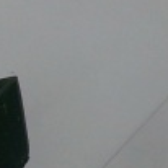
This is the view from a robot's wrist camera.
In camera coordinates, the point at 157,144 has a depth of 21 cm.
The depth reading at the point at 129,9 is 28 cm.
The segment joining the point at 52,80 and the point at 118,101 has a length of 5 cm.
